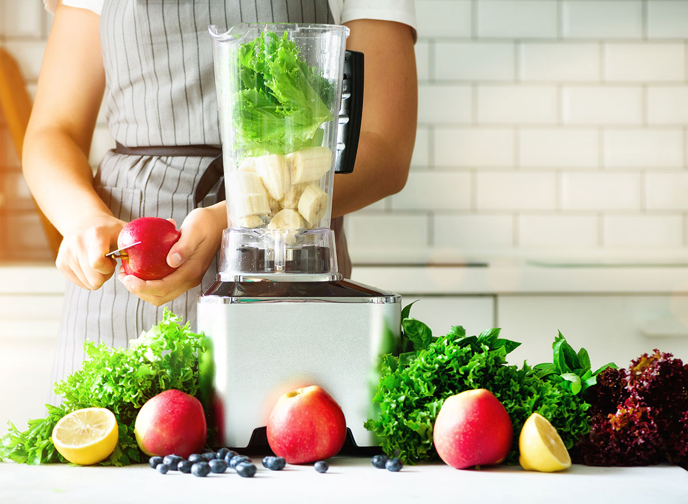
Q1. What's the grasp width for the red apple on counter at [472, 429]? Answer in millimetres. A rough figure will do.
A1. It measures about 81 millimeters.

Q2. the clear blender jar, width
Answer in millimetres. A rough figure will do.
A2. About 139 millimeters.

Q3. how wide the lemon slice at [86, 435] is? Answer in millimetres. A rough figure will do.
A3. About 63 millimeters, judging by the image.

Q4. What length does the clear blender jar have? Answer in millimetres. A rough figure will do.
A4. I'd say 266 millimeters.

